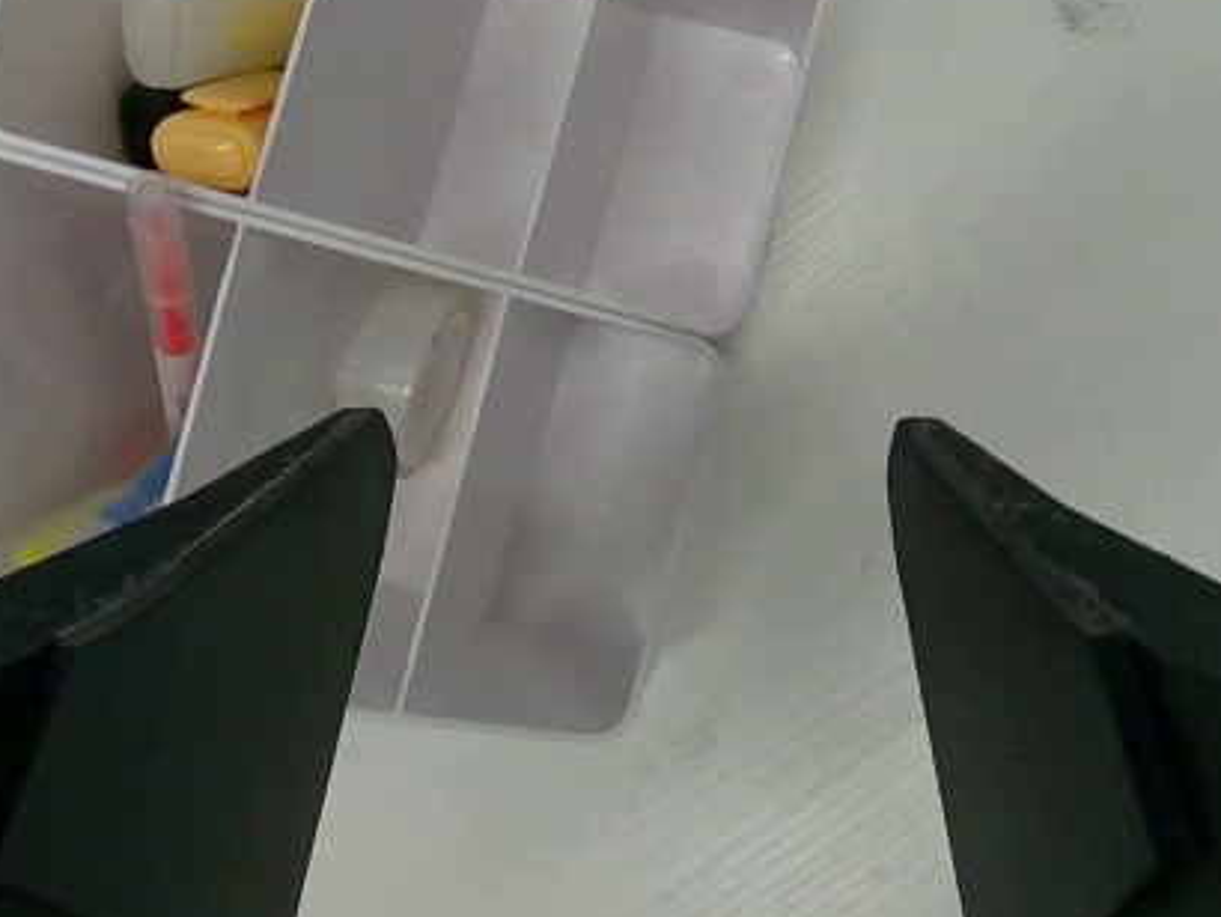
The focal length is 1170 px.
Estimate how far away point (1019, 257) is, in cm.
33.1
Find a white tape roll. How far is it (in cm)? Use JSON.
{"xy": [406, 361], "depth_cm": 28.7}
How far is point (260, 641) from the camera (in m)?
0.106
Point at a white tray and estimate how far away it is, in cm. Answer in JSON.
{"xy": [606, 66], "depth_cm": 28.0}
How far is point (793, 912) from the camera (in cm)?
32.5
